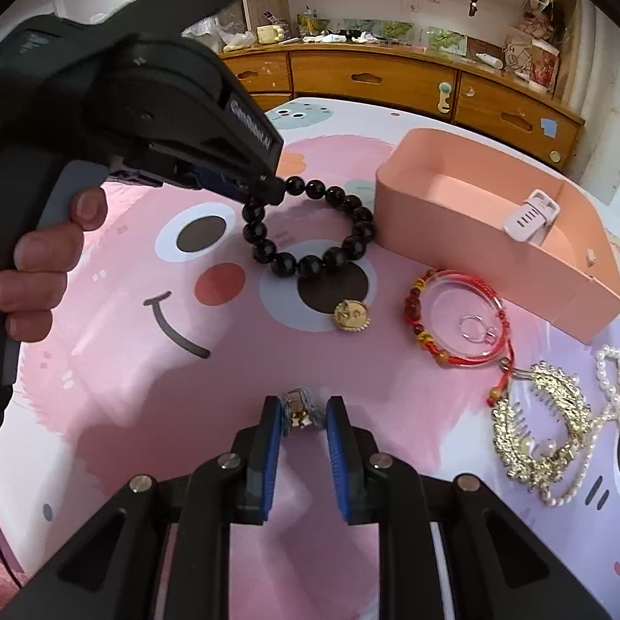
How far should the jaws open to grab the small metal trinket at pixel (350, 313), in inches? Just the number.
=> 0.8
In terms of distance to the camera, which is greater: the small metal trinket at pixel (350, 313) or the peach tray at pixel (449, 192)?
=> peach tray
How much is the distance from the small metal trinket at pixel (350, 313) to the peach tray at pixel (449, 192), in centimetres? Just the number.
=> 15.5
